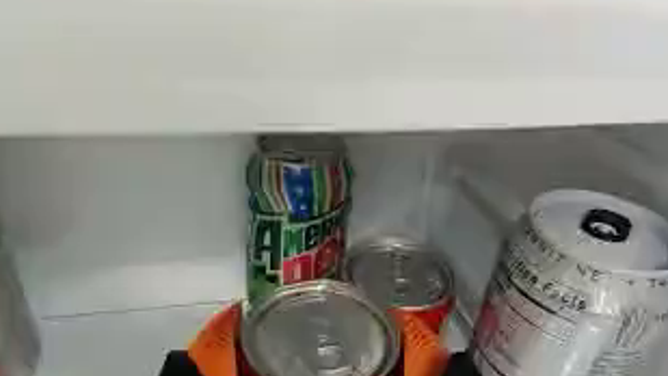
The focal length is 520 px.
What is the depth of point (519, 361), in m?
0.201
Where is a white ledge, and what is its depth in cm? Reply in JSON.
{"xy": [301, 35], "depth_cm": 4.5}
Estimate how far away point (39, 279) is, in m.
0.346
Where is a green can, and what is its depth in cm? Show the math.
Pixel: (295, 227)
Endpoints: (247, 221), (346, 221)
Size in the image = 346 − 247 = 99 px
Actual size ≈ 6.1 cm
Distance from the camera = focal length × actual size ÷ size in the image = 520 × 6.1 ÷ 99 = 32.0 cm
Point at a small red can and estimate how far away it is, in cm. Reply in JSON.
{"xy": [403, 275], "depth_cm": 24.4}
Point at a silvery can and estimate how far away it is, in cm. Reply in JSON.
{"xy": [571, 325], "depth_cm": 18.1}
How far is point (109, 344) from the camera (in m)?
0.344
